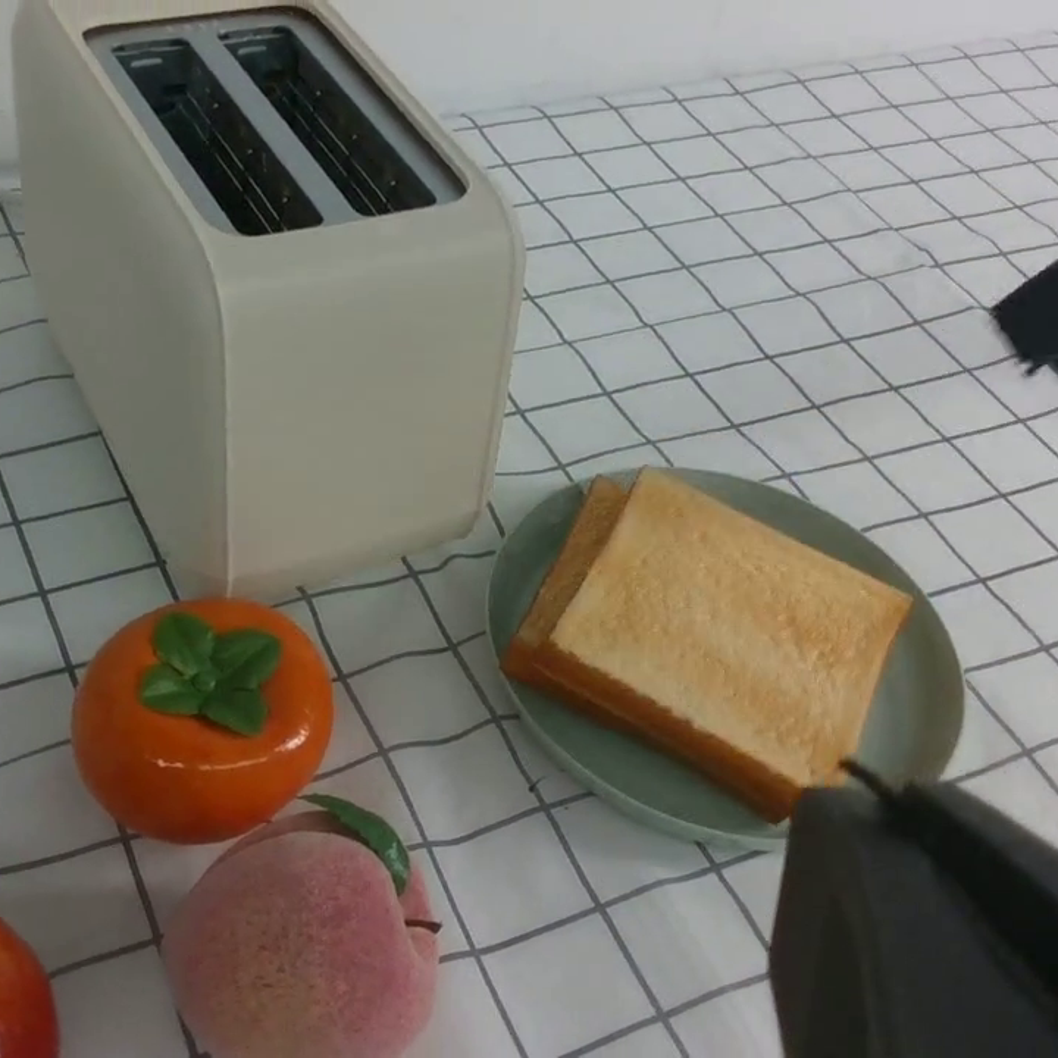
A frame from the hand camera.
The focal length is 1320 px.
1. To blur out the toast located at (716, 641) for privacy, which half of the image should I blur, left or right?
right
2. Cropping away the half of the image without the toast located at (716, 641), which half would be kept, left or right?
right
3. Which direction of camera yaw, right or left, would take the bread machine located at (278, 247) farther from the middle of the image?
right
